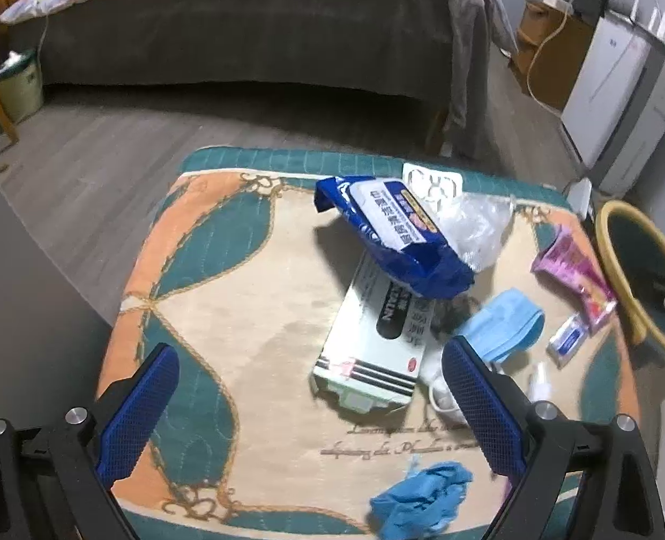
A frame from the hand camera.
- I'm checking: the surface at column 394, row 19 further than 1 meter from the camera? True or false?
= False.
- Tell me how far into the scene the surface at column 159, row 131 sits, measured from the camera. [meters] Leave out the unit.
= 0.76
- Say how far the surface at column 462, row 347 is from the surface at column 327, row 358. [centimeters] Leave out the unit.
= 14
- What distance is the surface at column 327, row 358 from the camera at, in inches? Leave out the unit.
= 9
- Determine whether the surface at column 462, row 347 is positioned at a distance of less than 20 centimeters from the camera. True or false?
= True.
